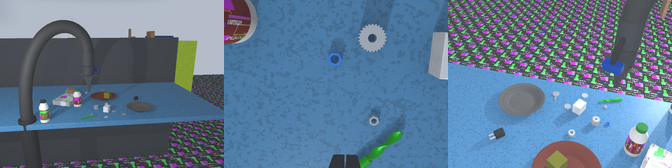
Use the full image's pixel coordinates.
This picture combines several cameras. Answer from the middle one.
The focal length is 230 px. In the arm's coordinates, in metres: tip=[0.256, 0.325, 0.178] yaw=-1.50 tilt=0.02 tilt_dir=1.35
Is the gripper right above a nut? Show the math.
Nut: at (332, 62)
Going straight down, the gripper lands at: (350, 91)
Offset right in the image ~ -0.019 m
Offset up in the image ~ 0.031 m
Image right, in the arm's axes = (cos(yaw), sin(yaw)) = (cos(-1.50), sin(-1.50)) = (0.071, -0.997)
Image up, in the arm's axes = (-sin(yaw), cos(yaw)) = (0.997, 0.071)
Move = offset right * image right + offset up * image up = -0.019 * (0.071, -0.997) + 0.031 * (0.997, 0.071) = (0.030, 0.021) m
New position = tip + move = (0.256, 0.325) + (0.030, 0.021) = (0.286, 0.346) m
Length of the move = sqrt(0.030**2 + 0.021**2) = 0.037 m
Lined up (within 0.02 m)? 0.037 >= 0.02, so no
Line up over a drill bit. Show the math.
Drill bit: at (380, 148)
Going straight down, the gripper lands at: (350, 91)
Offset right in the image ~ 0.034 m
Offset up in the image ~ -0.063 m
Image right, in the arm's axes = (cos(yaw), sin(yaw)) = (cos(-1.50), sin(-1.50)) = (0.071, -0.997)
Image up, in the arm's axes = (-sin(yaw), cos(yaw)) = (0.997, 0.071)
Move = offset right * image right + offset up * image up = 0.034 * (0.071, -0.997) + (-0.063) * (0.997, 0.071) = (-0.060, -0.038) m
New position = tip + move = (0.256, 0.325) + (-0.060, -0.038) = (0.196, 0.287) m
Length of the move = sqrt((-0.060)**2 + (-0.038)**2) = 0.071 m
Lined up before moving (within 0.02 m)? 0.071 >= 0.02, so no
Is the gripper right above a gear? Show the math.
Gear: at (378, 40)
Going straight down, the gripper lands at: (350, 91)
Offset right in the image ~ 0.025 m
Offset up in the image ~ 0.054 m
Image right, in the arm's axes = (cos(yaw), sin(yaw)) = (cos(-1.50), sin(-1.50)) = (0.071, -0.997)
Image up, in the arm's axes = (-sin(yaw), cos(yaw)) = (0.997, 0.071)
Move = offset right * image right + offset up * image up = 0.025 * (0.071, -0.997) + 0.054 * (0.997, 0.071) = (0.056, -0.021) m
New position = tip + move = (0.256, 0.325) + (0.056, -0.021) = (0.312, 0.304) m
Length of the move = sqrt(0.056**2 + (-0.021)**2) = 0.060 m
Lined up (within 0.02 m)? 0.060 >= 0.02, so no
